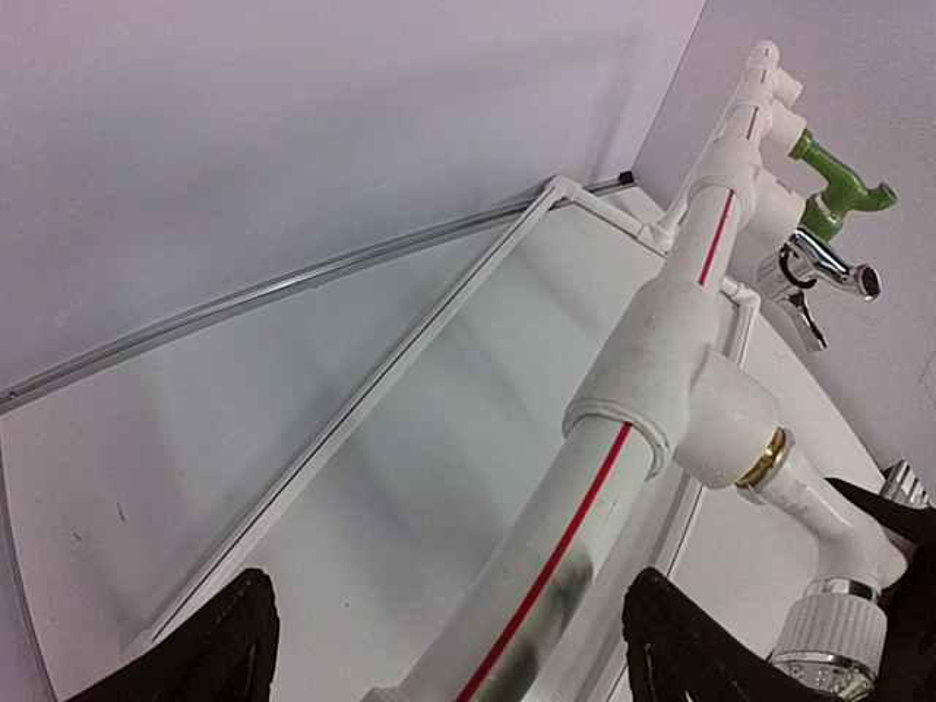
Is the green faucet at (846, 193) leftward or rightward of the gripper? right
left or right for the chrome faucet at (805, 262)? right
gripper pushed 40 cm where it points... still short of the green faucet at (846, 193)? no
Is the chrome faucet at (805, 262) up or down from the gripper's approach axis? up
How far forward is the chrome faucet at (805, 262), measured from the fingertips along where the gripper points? 16.5 cm
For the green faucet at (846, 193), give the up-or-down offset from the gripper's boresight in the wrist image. 6.5 cm up
